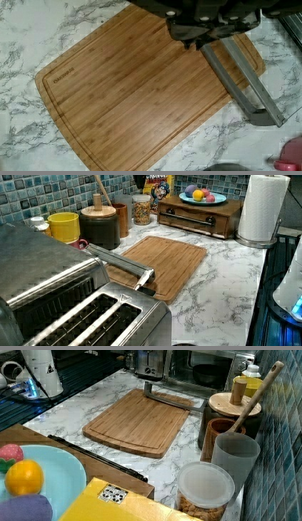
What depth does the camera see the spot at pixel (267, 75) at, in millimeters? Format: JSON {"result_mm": 470}
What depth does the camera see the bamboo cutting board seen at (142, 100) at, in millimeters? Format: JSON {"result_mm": 448}
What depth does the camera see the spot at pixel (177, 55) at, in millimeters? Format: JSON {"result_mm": 462}
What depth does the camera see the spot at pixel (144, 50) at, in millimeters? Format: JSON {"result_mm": 464}
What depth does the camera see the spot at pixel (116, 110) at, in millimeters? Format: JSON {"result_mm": 446}
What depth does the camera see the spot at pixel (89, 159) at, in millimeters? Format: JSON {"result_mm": 434}
